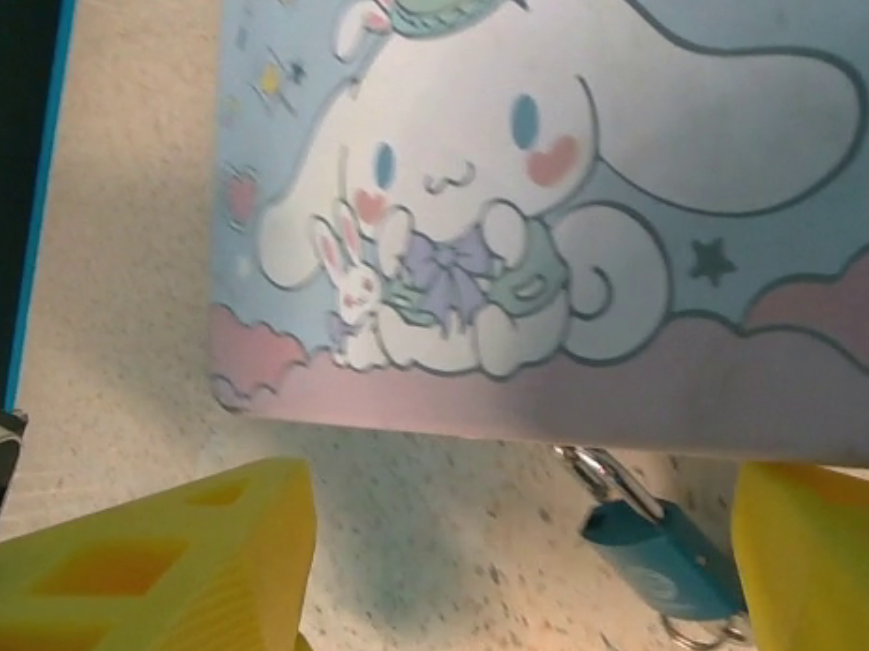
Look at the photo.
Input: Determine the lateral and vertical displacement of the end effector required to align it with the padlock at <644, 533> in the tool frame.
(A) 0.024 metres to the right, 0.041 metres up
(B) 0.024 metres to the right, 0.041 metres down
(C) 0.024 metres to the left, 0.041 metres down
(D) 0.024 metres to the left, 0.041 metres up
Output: (B) 0.024 metres to the right, 0.041 metres down
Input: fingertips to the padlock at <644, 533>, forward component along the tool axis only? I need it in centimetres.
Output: 2.9 centimetres
